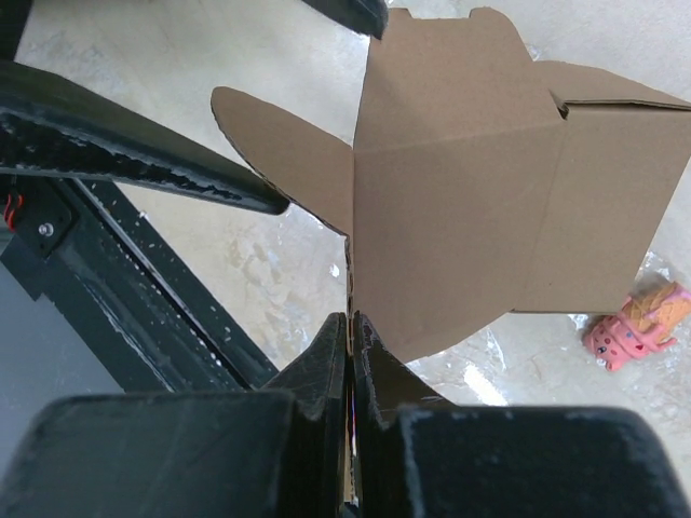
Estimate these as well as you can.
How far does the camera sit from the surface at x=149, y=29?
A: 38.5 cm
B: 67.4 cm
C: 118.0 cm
A

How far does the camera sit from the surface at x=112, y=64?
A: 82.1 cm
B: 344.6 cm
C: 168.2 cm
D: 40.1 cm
D

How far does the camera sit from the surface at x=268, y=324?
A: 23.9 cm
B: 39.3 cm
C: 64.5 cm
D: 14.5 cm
B

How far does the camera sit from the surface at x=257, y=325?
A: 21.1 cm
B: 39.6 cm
B

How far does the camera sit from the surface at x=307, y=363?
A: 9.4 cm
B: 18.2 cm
A

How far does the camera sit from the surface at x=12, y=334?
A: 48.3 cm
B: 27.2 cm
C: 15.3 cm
A

